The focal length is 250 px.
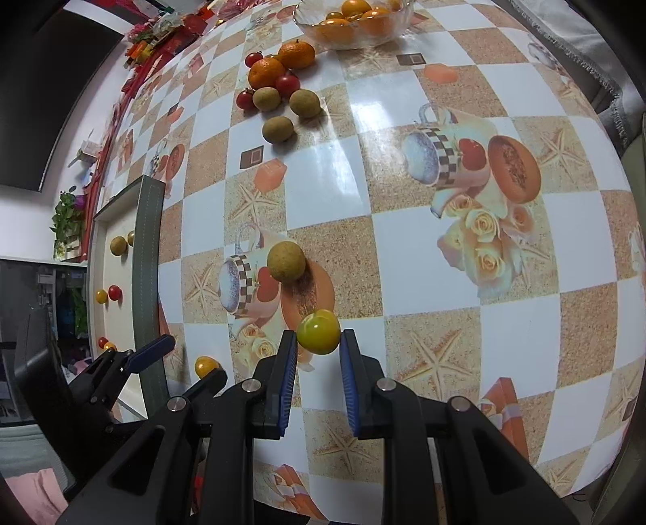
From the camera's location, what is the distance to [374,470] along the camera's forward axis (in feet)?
0.453

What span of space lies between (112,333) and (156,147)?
297 millimetres

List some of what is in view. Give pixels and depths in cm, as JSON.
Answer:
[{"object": "yellow-green tomato", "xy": [318, 331], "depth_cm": 11.4}]

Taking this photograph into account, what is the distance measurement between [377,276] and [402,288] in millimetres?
17

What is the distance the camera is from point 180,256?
0.226 m

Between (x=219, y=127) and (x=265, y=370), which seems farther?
(x=219, y=127)

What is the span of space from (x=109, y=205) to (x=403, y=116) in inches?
15.63

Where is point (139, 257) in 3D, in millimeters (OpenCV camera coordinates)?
(-191, -20, 217)

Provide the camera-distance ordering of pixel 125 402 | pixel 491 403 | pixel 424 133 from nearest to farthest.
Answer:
pixel 491 403 → pixel 424 133 → pixel 125 402

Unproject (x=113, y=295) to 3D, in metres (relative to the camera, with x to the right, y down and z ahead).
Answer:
(-0.282, 0.027, 0.257)

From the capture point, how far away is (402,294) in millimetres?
145

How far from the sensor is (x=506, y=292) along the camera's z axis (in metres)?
0.118

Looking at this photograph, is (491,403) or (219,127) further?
(219,127)

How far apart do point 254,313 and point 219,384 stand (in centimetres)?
6.2

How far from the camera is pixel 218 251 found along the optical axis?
204 millimetres

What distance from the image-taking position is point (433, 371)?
133mm

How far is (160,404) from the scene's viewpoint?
21.3cm

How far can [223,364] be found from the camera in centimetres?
19.6
